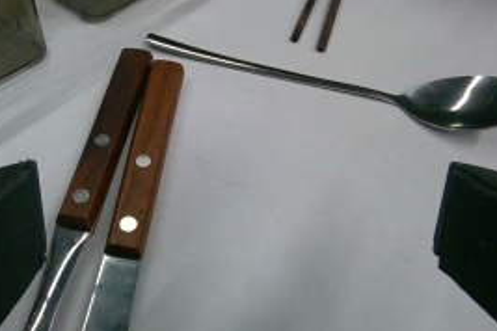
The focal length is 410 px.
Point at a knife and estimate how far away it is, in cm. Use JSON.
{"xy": [105, 330], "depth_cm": 12.4}
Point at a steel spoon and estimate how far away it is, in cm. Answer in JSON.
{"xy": [468, 103], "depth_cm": 19.0}
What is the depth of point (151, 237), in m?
0.150
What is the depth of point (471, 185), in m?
0.077
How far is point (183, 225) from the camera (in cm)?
15.4
